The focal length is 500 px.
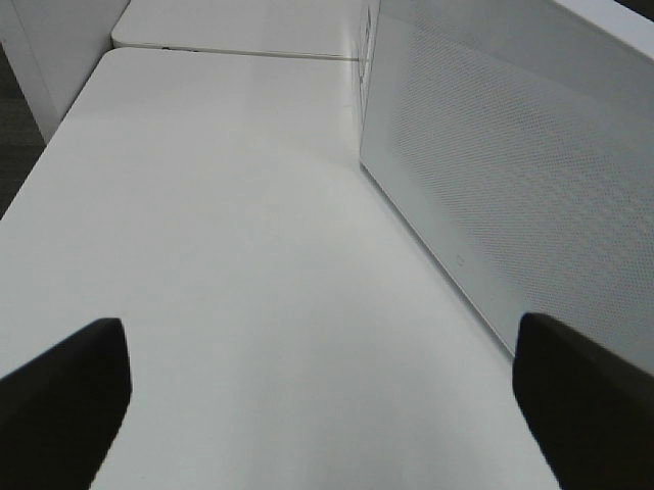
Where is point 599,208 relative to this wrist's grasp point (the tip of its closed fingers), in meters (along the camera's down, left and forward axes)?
(-0.039, -0.145, 0.148)

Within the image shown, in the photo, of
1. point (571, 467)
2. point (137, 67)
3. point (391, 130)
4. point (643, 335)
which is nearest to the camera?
point (571, 467)

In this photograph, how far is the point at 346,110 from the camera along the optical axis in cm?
58.8

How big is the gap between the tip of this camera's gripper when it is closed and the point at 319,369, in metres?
0.263

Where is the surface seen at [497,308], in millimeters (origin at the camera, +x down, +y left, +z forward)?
(66, -131, 388)

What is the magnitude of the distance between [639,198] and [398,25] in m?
0.225

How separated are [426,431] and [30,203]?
1.321ft

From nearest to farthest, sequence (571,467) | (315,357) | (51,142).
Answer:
(571,467), (315,357), (51,142)

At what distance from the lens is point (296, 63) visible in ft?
2.144

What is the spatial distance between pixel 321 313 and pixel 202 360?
0.097m

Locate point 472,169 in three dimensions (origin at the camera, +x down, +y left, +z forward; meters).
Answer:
(-0.038, -0.105, 0.359)

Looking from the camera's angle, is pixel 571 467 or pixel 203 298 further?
pixel 203 298

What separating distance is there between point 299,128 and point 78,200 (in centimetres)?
23.8

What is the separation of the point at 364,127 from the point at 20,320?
336 millimetres

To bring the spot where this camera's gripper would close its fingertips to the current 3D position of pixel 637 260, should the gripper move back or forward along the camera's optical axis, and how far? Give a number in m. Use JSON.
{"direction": "forward", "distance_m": 0.136}

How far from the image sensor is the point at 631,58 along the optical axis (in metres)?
0.227

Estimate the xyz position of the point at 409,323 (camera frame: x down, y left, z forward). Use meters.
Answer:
(0.080, -0.067, 0.400)

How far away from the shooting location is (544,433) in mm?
109

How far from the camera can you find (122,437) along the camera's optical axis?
335 mm

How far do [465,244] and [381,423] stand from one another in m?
0.149

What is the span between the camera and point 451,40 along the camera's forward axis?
0.341m

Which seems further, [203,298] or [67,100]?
[67,100]

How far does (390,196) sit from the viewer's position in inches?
19.28

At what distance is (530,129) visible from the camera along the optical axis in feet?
0.973

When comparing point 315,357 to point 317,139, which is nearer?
point 315,357

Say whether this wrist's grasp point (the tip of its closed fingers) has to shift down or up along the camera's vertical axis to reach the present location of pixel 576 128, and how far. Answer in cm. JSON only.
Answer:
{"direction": "up", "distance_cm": 8.1}

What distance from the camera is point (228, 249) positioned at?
446 millimetres
